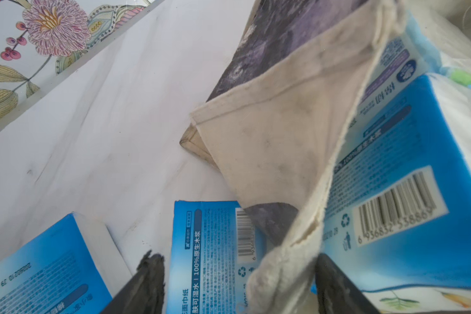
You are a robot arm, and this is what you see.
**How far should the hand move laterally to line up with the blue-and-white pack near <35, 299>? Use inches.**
Approximately 6.5 in to the left.

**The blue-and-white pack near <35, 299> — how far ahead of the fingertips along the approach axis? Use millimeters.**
About 40 mm, forward only.

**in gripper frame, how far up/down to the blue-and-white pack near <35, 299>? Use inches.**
It's 3.8 in down in the gripper's frame.

